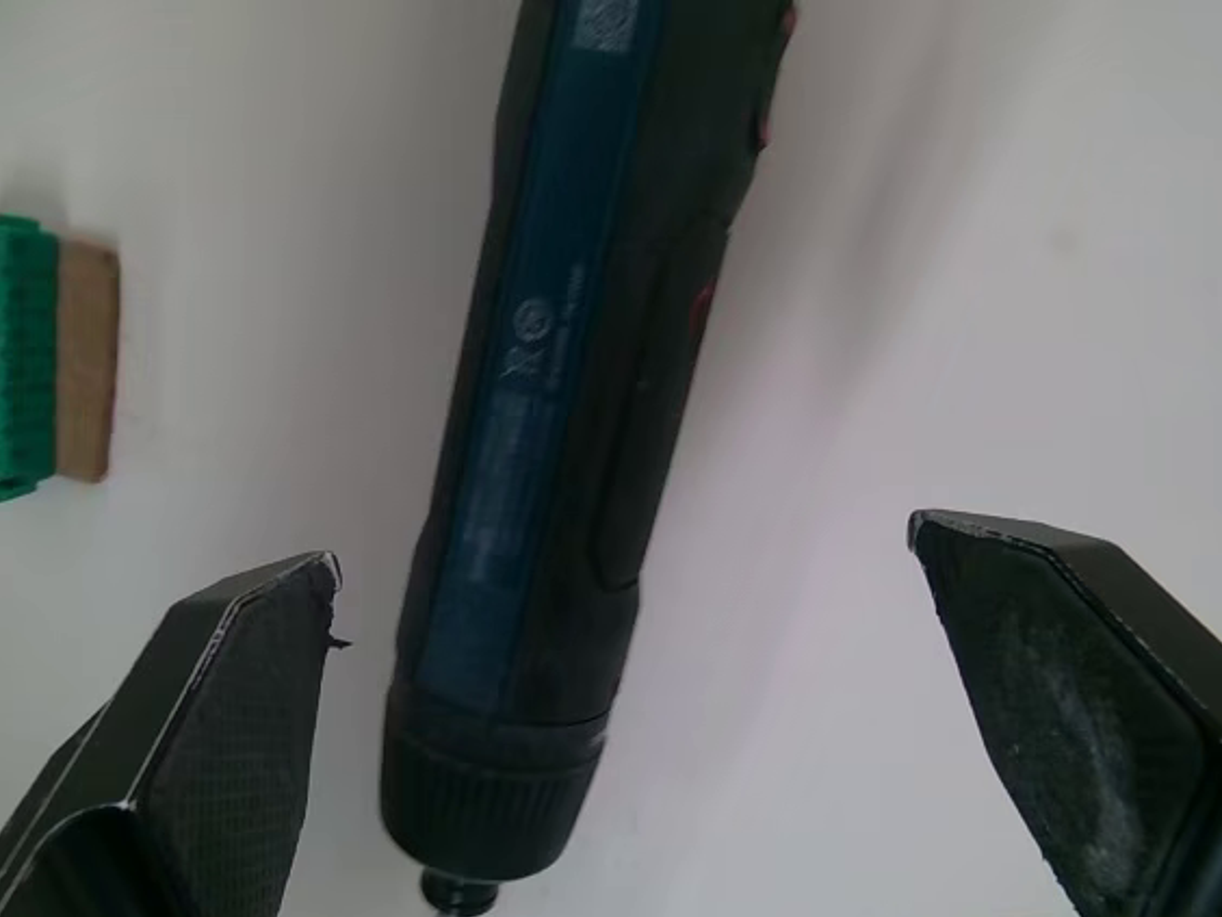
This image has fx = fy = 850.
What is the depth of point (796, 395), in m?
0.14
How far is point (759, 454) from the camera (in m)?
0.14
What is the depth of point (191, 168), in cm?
13.5
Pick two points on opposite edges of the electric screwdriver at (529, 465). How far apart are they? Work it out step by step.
Physical size ≈ 3.1 cm
Edge pixels: (445, 445), (660, 497)
Size in the image = √((660 − 445)² + (497 − 445)²) = 221 px
